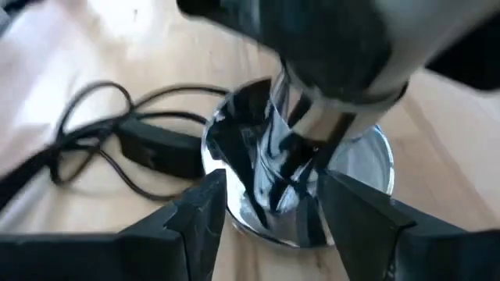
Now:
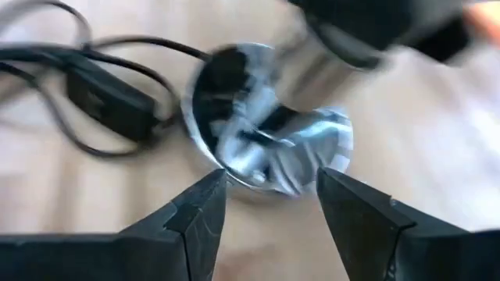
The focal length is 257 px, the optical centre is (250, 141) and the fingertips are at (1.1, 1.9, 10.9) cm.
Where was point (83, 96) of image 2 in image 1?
[135, 150]
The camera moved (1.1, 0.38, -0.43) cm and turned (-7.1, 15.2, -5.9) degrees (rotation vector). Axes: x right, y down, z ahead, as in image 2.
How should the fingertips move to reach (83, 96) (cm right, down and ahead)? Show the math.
In image 1: (135, 150)
Lens distortion: too large to triangulate
Depth by eye ≈ 15.4 cm
Right of the camera ≈ -10.2 cm
Down from the camera ≈ -2.7 cm
From the fingertips = (right, down, depth) - fingertips = (-10.2, -2.7, 15.4) - (1.1, 1.9, 10.9) = (-11.3, -4.6, 4.5) cm
Would closing now pinch that exact spot? no
